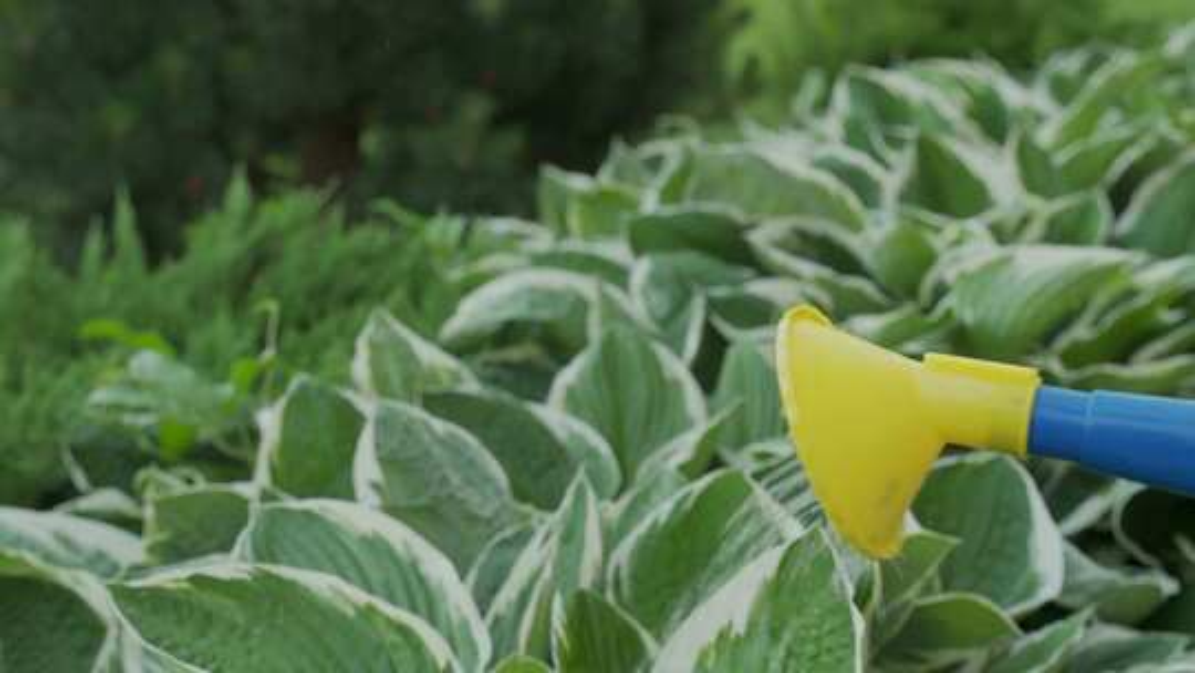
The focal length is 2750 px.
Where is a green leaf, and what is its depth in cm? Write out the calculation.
Position in the image: (693, 547)
Edges: (618, 603), (766, 497)
Size in pixels = √((766 - 618)² + (603 - 497)²) = 182 px
Real size ≈ 8.1 cm
Depth = focal length · real size / size in pixels = 2750 · 8.1 / 182 = 122.4 cm
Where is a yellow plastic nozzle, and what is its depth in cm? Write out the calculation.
Position in the image: (888, 421)
Edges: (786, 415), (1027, 428)
Size in pixels = √((1027 - 786)² + (428 - 415)²) = 241 px
Real size ≈ 8.8 cm
Depth = focal length · real size / size in pixels = 2750 · 8.8 / 241 = 100.4 cm
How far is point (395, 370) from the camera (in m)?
1.534
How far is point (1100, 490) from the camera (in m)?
1.472
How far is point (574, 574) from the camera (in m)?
1.211
